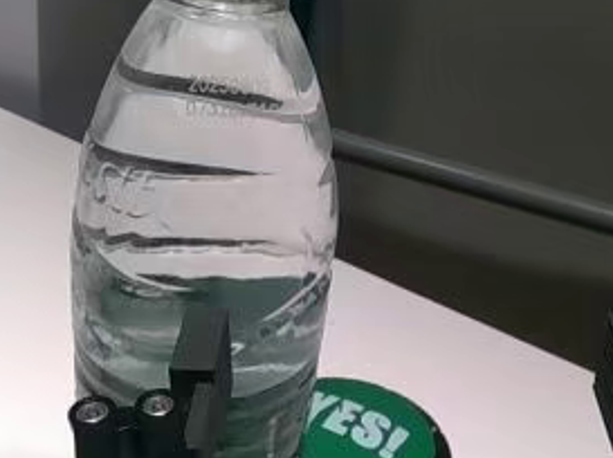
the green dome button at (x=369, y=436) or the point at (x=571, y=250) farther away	point at (x=571, y=250)
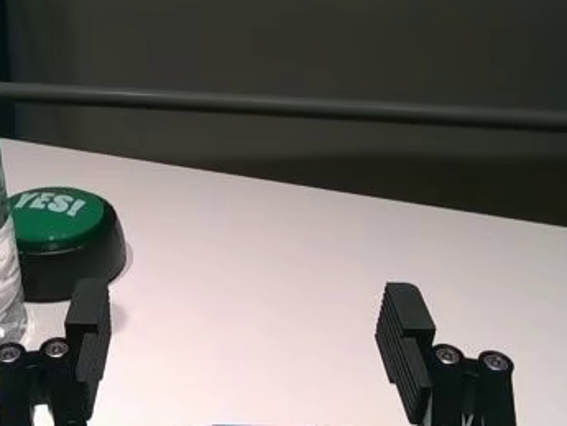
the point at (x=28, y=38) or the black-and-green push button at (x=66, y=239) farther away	point at (x=28, y=38)
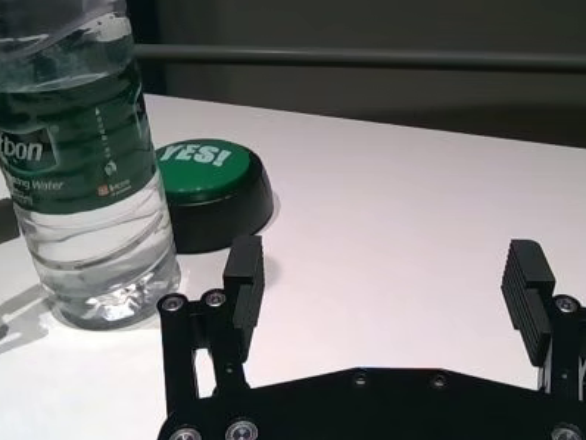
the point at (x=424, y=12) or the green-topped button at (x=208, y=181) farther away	point at (x=424, y=12)
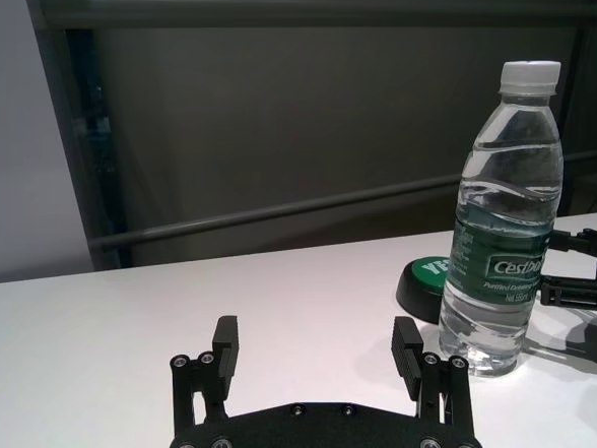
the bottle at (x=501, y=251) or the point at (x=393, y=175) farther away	point at (x=393, y=175)
